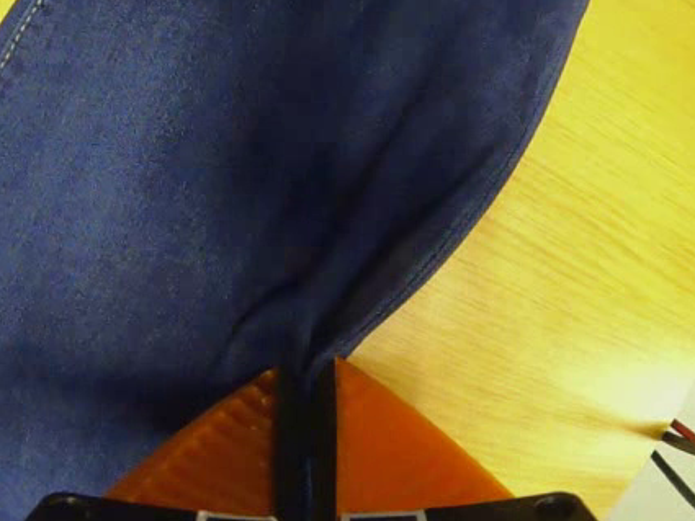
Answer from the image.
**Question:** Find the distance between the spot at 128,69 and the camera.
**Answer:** 0.136 m

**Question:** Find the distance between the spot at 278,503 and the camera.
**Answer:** 0.088 m

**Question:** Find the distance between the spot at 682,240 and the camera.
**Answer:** 0.169 m

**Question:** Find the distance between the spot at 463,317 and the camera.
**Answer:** 0.158 m

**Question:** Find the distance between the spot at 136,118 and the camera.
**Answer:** 0.137 m

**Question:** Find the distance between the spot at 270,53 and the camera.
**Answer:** 0.141 m

